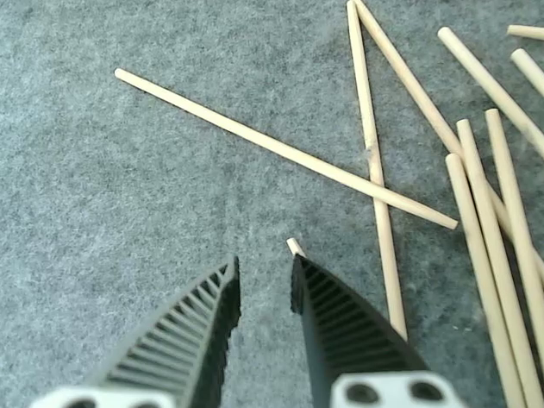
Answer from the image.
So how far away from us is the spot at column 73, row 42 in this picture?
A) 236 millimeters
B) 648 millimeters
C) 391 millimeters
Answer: A)
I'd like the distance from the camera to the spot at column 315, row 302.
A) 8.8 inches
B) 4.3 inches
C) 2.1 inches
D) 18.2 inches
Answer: B)
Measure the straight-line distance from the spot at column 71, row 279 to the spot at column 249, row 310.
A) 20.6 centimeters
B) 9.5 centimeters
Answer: B)
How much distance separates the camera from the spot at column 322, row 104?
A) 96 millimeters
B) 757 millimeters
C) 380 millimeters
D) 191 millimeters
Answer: D)
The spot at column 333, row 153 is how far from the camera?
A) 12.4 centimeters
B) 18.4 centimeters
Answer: B)
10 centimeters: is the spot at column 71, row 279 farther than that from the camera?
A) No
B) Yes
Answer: B)
